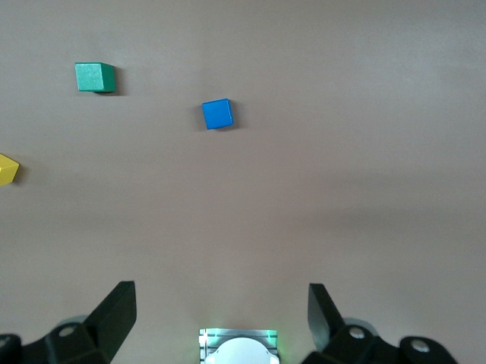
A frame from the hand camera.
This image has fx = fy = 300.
<question>Would the hand remain short of the small solid blue cube at <218, 117> following a 90 cm forward move along its axis? Yes or no?</question>
<answer>No</answer>
<question>how much to nudge the hand left or right for the small solid blue cube at <218, 117></question>
<answer>Left 3.5 cm</answer>
<question>In the wrist-mounted camera's picture, how far above or below the tool's aim does the small solid blue cube at <218, 117> appear?</question>
<answer>Up 13.8 cm</answer>
